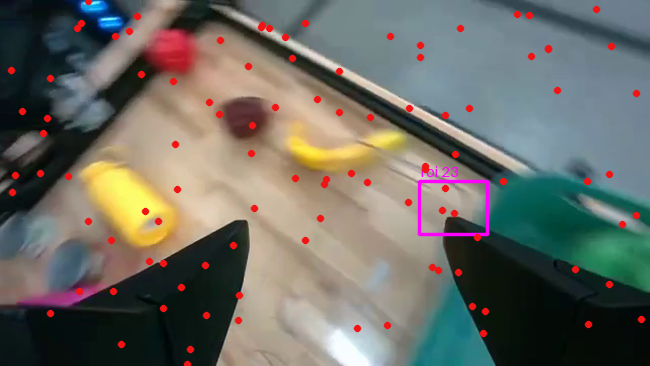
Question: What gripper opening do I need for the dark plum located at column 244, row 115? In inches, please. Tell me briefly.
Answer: Maybe 2.6 inches.

